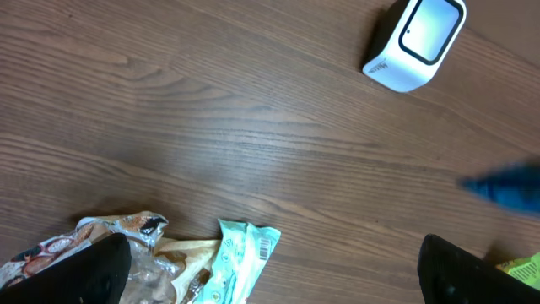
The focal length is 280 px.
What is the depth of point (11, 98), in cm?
29.5
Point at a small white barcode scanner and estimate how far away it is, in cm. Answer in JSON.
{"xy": [420, 24], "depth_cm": 36.3}
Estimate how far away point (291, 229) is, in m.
0.386
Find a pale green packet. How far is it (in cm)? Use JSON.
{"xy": [248, 241], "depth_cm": 32.6}
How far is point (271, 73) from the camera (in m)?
0.381
